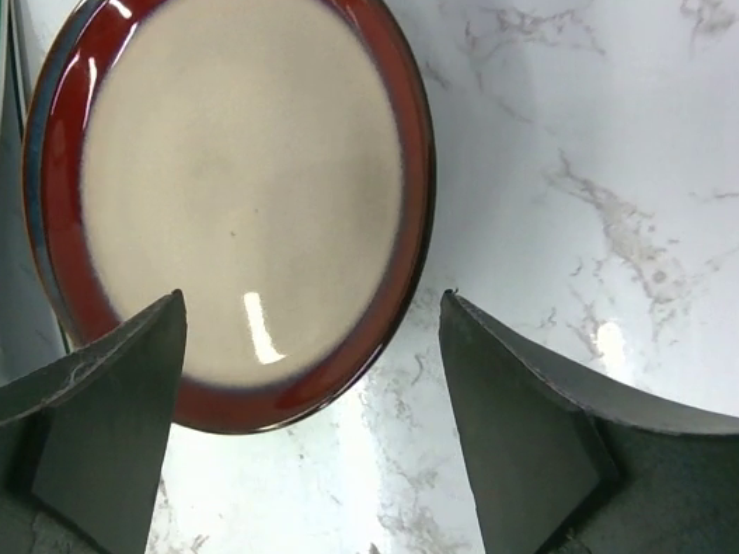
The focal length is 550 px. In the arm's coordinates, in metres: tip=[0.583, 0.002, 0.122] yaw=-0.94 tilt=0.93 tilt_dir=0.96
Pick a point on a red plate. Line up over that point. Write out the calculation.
Red plate: pixel (89, 42)
Going straight down, the gripper lands at: (370, 289)
Offset right in the picture ≈ -0.141 m
Offset up in the picture ≈ 0.112 m
Picture right, in the arm's axes = (cos(yaw), sin(yaw)) = (cos(-0.94), sin(-0.94)) = (0.590, -0.808)
Picture up, in the arm's axes = (-sin(yaw), cos(yaw)) = (0.808, 0.590)
Move = offset right · picture right + offset up · picture up = -0.141 · (0.590, -0.808) + 0.112 · (0.808, 0.590) = (0.007, 0.180) m
Goal = tip + move = (0.583, 0.002) + (0.007, 0.180) = (0.590, 0.182) m
Length of the move = √(0.007² + 0.180²) = 0.180 m
Lined up before moving (within 0.02 m)? 0.180 ≥ 0.02, so no
